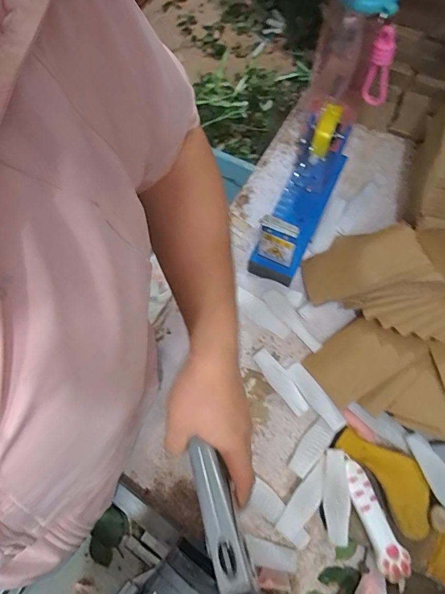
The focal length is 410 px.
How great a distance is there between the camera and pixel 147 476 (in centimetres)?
45.8

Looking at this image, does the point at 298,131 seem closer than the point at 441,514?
No

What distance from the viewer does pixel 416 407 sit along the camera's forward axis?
431 mm

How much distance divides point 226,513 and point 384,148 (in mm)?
550

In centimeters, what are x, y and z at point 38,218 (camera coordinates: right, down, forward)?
(-7.9, -3.4, 17.6)

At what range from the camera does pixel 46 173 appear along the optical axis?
176 mm

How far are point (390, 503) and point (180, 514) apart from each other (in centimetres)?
21.9

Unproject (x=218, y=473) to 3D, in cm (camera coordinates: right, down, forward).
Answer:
(-0.3, 13.6, 31.6)

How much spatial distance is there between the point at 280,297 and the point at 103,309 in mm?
319

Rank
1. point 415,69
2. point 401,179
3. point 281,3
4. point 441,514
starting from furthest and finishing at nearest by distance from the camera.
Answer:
point 281,3, point 401,179, point 415,69, point 441,514

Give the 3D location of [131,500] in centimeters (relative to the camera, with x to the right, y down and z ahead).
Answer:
(-9.5, 21.2, 42.7)

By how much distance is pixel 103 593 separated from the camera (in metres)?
0.413

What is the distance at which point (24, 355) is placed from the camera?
0.581 ft

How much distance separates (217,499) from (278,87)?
1.909 metres

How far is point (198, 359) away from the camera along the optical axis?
1.124ft

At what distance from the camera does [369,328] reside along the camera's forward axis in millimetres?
479

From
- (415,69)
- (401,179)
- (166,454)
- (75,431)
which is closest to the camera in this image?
(75,431)

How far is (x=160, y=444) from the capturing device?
46.8cm

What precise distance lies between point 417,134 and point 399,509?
1.587 ft

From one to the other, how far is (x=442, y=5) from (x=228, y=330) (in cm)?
43.8

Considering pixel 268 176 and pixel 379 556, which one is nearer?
pixel 379 556

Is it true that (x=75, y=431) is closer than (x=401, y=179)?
Yes

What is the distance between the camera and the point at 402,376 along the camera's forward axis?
44.6 cm
